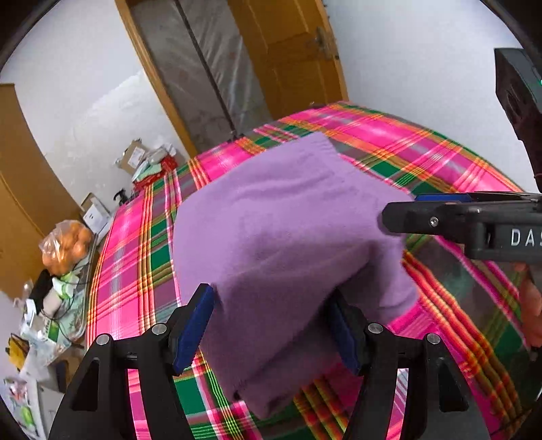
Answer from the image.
pixel (330, 152) z-depth = 7.7 inches
depth of pixel (265, 141) = 17.1 inches
sensor-to-pixel (197, 107) distance = 55.7 inches
range to pixel (425, 222) = 3.6 inches
pixel (293, 371)-to-pixel (237, 228) depth gap = 2.8 inches
pixel (330, 152) → pixel (293, 371) length = 7.6 inches
depth at pixel (244, 74) = 55.4 inches
true distance pixel (197, 107) to pixel (237, 228) = 66.8 inches
